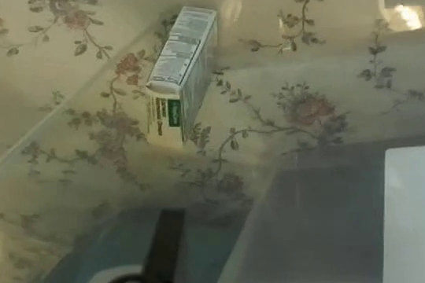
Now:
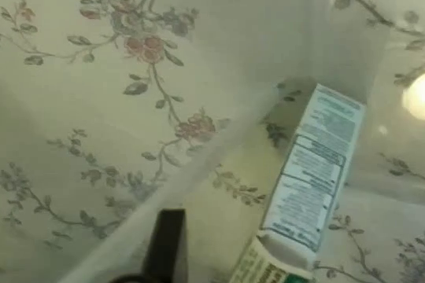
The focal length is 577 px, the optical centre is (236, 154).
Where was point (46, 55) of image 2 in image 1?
[19, 45]
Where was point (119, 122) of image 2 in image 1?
[78, 76]
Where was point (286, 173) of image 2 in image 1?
[162, 54]
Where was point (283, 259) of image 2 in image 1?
[162, 92]
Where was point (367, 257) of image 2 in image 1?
[260, 113]
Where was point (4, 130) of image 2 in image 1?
[9, 108]
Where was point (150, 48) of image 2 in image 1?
[79, 19]
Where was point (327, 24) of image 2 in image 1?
out of view
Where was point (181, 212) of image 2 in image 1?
on the gripper
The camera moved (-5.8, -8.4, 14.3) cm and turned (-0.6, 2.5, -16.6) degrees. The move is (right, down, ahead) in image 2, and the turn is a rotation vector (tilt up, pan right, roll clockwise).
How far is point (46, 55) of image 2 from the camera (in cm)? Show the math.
In image 1: (19, 45)
Lens distortion: small
With the camera's turn undone = (19, 45) rotated by (0.6, -2.5, 16.6) degrees = (32, -25)
Disparity in y = -25 - 55 = -80 px
Pixels from centre = -25 - 154 = -179 px
Depth = (focal length * move down - pixels from centre * move ahead) / disparity = (577 * (-8.4) - (-179) * 14.3) / (-80) = (-4846.8 - (-2559.7)) / (-80) = -2287.1 / (-80) = 28.6 cm
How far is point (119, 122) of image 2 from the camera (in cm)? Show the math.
In image 1: (78, 76)
Lens distortion: small
With the camera's turn undone = (78, 76) rotated by (0.6, -2.5, 16.6) degrees = (81, 23)
Disparity in y = 23 - 122 = -99 px
Pixels from centre = 23 - 154 = -131 px
Depth = (focal length * move down - pixels from centre * move ahead) / disparity = (577 * (-8.4) - (-131) * 14.3) / (-99) = (-4846.8 - (-1873.3)) / (-99) = -2973.5 / (-99) = 30.0 cm
